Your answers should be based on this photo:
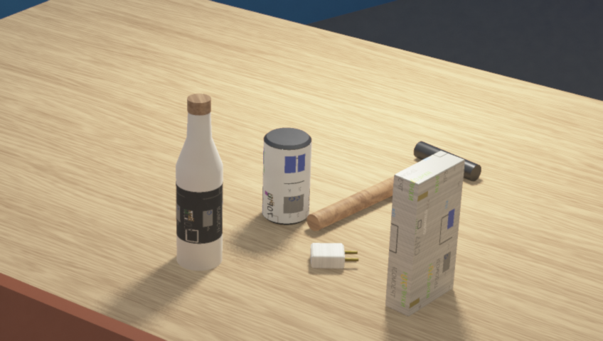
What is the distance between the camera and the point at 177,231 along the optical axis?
5.931 ft

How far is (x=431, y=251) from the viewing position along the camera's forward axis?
5.636 ft

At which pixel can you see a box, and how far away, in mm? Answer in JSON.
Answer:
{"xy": [424, 231], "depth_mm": 1690}

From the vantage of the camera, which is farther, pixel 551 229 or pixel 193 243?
pixel 551 229

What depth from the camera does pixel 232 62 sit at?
2.459 m

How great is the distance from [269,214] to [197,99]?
0.259 meters

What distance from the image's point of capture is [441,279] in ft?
5.778

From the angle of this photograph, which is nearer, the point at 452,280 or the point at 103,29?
the point at 452,280

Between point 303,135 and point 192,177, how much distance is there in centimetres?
21.5

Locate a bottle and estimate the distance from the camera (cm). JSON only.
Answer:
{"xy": [199, 191], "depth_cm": 176.1}

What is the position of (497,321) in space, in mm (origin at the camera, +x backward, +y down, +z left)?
(-1725, 187, -242)

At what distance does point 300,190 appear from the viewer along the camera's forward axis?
6.264 feet

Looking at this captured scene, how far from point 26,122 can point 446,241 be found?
791mm

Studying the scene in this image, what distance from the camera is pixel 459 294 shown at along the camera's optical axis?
5.838 ft

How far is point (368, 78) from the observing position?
95.04 inches

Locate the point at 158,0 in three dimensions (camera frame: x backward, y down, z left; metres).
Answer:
(-2.740, -0.334, 0.280)

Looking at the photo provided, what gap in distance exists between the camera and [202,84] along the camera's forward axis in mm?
2369

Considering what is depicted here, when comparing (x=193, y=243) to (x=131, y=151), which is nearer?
(x=193, y=243)

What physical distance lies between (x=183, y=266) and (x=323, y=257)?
18.2 cm
